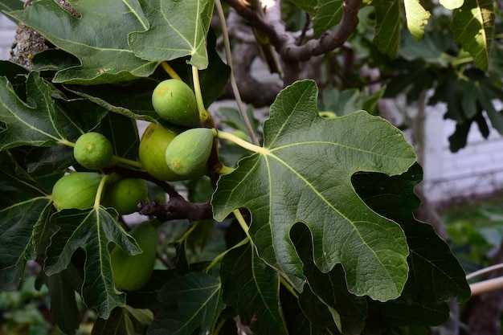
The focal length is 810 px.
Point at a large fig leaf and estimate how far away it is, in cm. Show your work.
Pixel: (321, 193)
Opposite edges: (271, 106), (386, 299)
Size in the image = √((386 − 271)² + (299 − 106)²) = 225 px
Physical size ≈ 16.9 cm
Distance = focal length × physical size / size in the image = 810 × 16.9 / 225 = 60.8 cm
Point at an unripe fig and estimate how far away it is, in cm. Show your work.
Pixel: (137, 263)
Opposite edges: (121, 289), (154, 219)
Size in the image = √((154 − 121)² + (289 − 219)²) = 77 px
Physical size ≈ 6.6 cm
Distance = focal length × physical size / size in the image = 810 × 6.6 / 77 = 69.4 cm
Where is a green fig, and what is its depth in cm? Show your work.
Pixel: (75, 190)
Opposite edges: (53, 201), (100, 179)
Size in the image = √((100 − 53)² + (201 − 179)²) = 52 px
Physical size ≈ 4.2 cm
Distance = focal length × physical size / size in the image = 810 × 4.2 / 52 = 65.4 cm
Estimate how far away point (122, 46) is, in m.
0.67
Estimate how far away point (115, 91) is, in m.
0.67
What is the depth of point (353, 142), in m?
0.60
